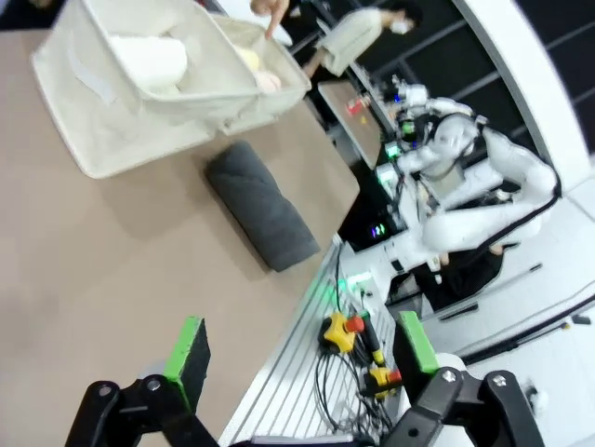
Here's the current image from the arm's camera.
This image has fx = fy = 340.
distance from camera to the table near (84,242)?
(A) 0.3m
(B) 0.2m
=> (A)
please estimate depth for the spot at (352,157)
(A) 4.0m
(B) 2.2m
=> (B)
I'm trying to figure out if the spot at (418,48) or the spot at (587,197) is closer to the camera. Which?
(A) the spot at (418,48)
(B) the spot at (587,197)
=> (B)
